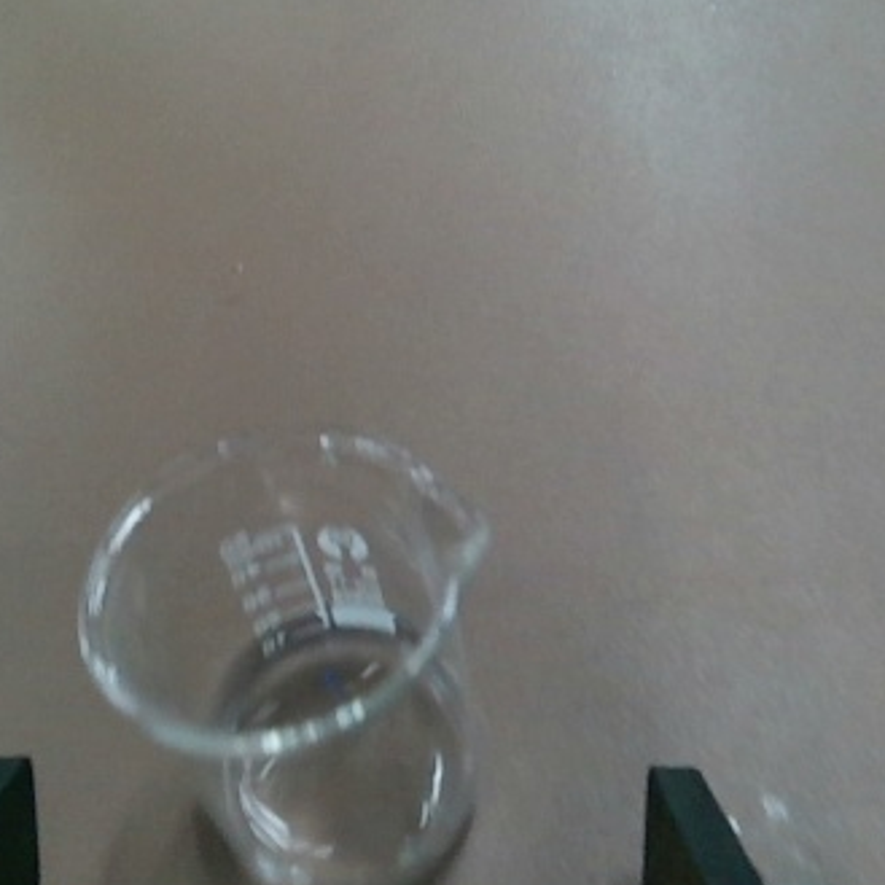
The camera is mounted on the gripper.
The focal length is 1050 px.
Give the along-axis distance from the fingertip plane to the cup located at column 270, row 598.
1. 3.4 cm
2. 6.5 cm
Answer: 1
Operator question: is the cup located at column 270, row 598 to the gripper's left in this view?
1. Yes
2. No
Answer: 1
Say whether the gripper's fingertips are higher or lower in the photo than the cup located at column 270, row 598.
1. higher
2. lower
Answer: 2
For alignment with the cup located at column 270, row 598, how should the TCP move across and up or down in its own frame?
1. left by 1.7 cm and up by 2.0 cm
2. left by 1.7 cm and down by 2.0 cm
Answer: 1
